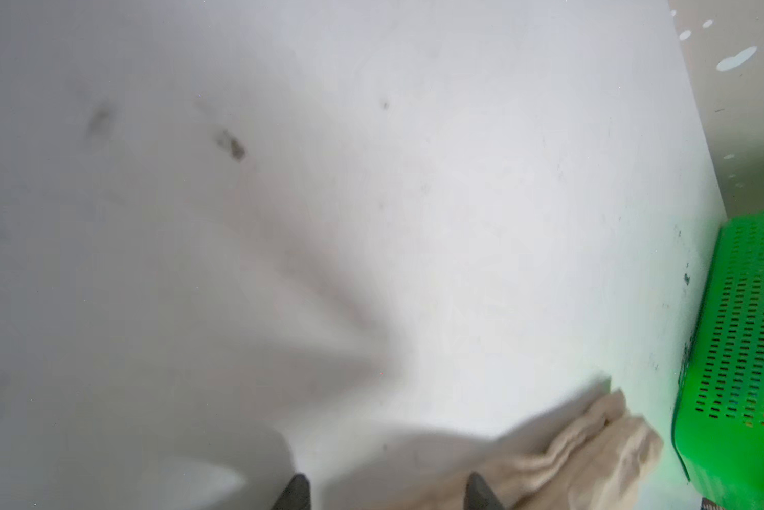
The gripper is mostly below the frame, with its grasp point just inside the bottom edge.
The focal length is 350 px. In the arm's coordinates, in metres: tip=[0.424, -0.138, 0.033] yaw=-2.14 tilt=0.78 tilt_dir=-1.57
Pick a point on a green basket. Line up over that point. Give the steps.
Green basket: at (757, 375)
Spot straight below the gripper: (343, 462)
Gap right in the image: about 0.442 m
Gap up in the image: about -0.046 m (measured in the arm's xy plane; from this camera angle, the point appears above the landing spot)
Image right, in the arm's axes = (cos(yaw), sin(yaw)) = (cos(-2.14), sin(-2.14)) = (-0.539, -0.842)
Image up, in the arm's axes = (-sin(yaw), cos(yaw)) = (0.842, -0.539)
Move = gap right * image right + gap up * image up = 0.442 * (-0.539, -0.842) + (-0.046) * (0.842, -0.539) = (-0.277, -0.347) m
New position = tip + move = (0.424, -0.138) + (-0.277, -0.347) = (0.147, -0.485) m
Distance to move = sqrt((-0.277)^2 + (-0.347)^2) = 0.444 m
Lined up to begin with (within 0.02 m)? 0.444 >= 0.02, so no
